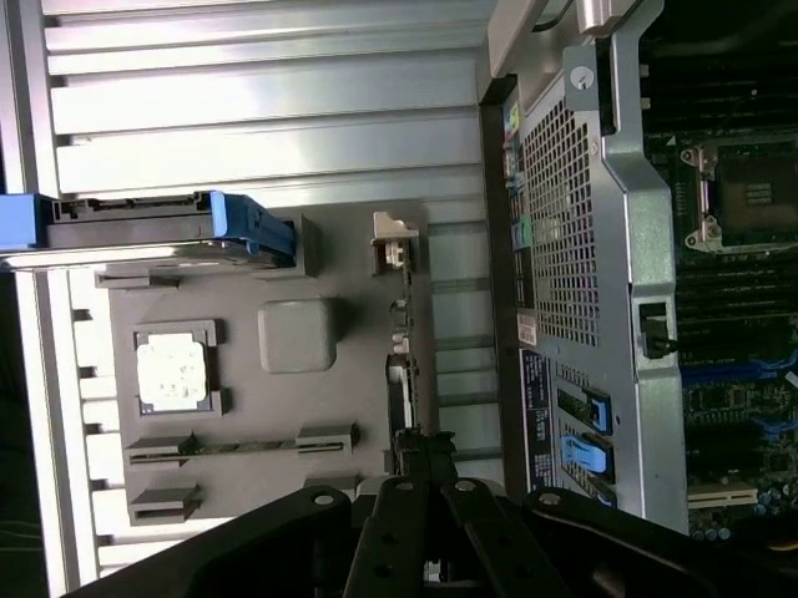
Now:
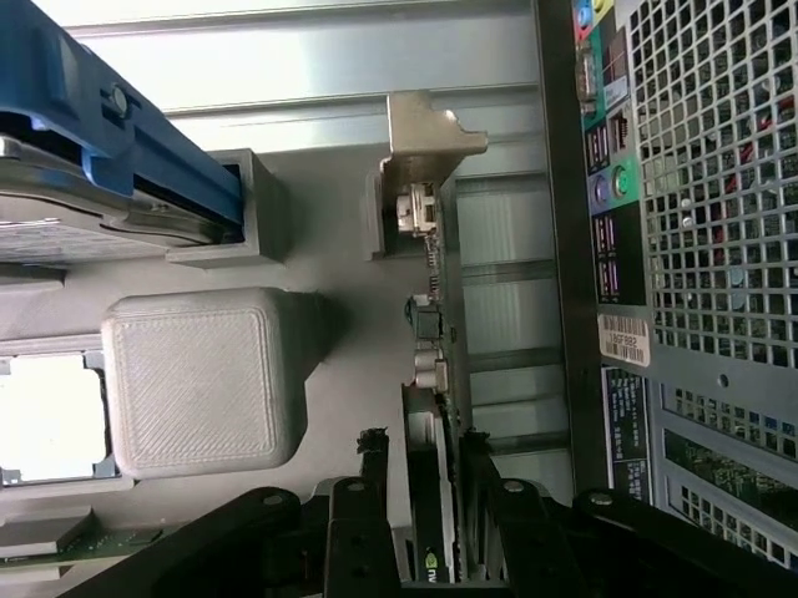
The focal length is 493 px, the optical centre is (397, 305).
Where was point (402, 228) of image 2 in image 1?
[388, 261]
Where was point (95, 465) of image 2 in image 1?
[198, 402]
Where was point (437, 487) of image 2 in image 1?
[402, 406]
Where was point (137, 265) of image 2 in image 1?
[224, 278]
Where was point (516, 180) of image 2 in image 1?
[469, 224]
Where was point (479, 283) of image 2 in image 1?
[444, 292]
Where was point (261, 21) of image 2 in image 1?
[304, 121]
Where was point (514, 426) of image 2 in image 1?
[465, 387]
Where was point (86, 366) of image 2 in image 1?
[194, 340]
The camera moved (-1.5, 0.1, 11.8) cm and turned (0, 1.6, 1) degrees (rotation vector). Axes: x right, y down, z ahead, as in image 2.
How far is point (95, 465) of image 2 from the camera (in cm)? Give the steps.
In image 1: (198, 402)
Lens distortion: small
With the camera's turn undone = (198, 402) rotated by (0, -1.6, -1) degrees = (184, 407)
Shift in x = 184 - 95 = 89 px
Pixels from centre = 184 - 397 = -213 px
Depth = (focal length × move right - pixels from centre × move ahead) / shift = (493 × (-1.5) - (-213) × 11.8) / 89 = (-739.5 - (-2513.4)) / 89 = 1773.9 / 89 = 19.9 cm
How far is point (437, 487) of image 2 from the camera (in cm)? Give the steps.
In image 1: (402, 406)
Lens distortion: small
With the camera's turn undone = (402, 406) rotated by (0, -1.6, -1) degrees = (390, 406)
Shift in y = 406 - 487 = -81 px
Pixels from centre = 406 - 305 = 101 px
Depth = (focal length × move down - pixels from centre × move ahead) / shift = (493 × 0.1 - 101 × 11.8) / (-81) = (49.3 - 1191.8) / (-81) = -1142.5 / (-81) = 14.1 cm
